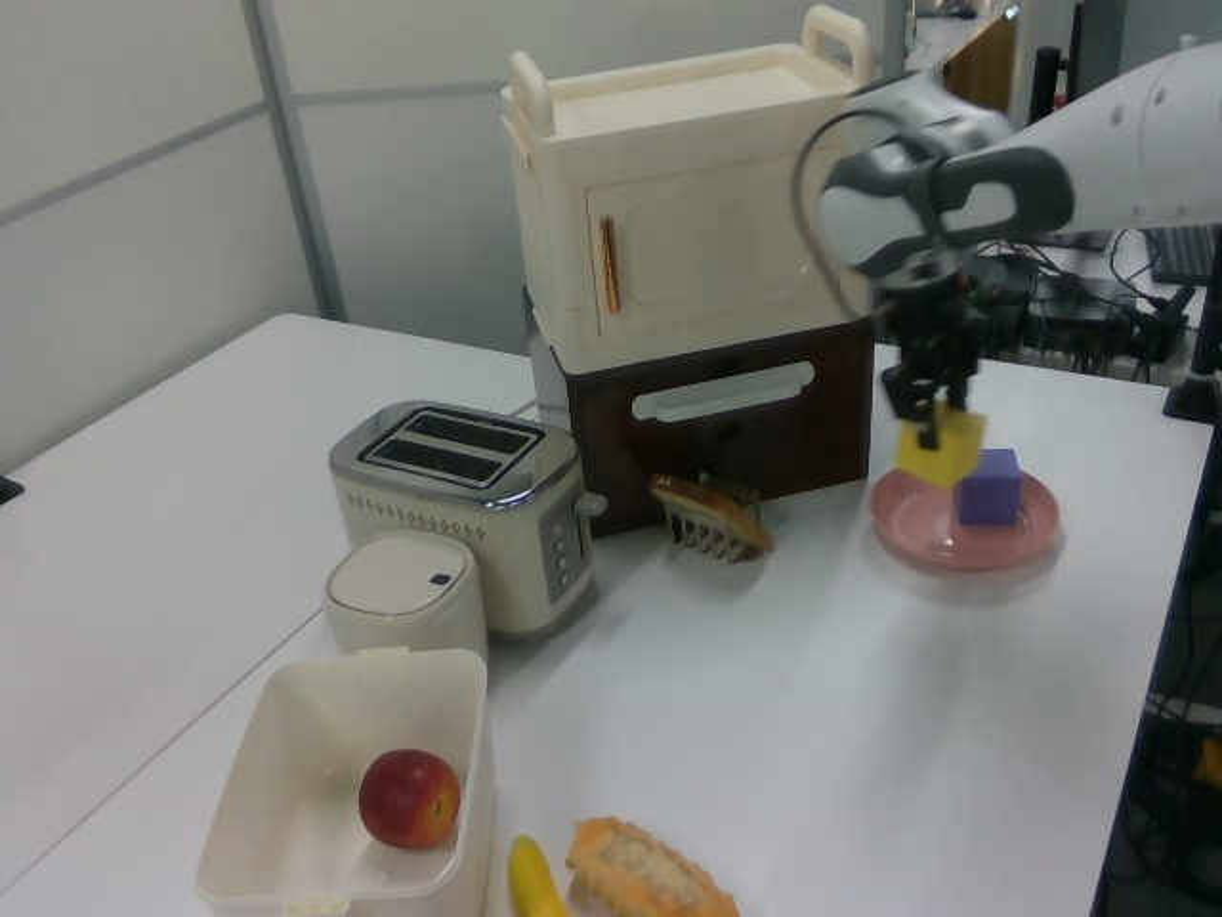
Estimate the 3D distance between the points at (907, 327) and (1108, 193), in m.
0.348
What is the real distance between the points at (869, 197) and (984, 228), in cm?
11.1
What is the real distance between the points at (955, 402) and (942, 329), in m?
0.119
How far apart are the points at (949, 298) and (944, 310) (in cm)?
1.2
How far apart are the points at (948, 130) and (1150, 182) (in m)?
0.248
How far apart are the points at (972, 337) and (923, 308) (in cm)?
11.0
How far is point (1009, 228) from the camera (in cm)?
80.4
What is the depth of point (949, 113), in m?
0.958
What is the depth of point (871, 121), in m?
1.002
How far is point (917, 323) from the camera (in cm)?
108.5
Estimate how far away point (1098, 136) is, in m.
0.741
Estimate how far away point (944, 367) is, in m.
1.134
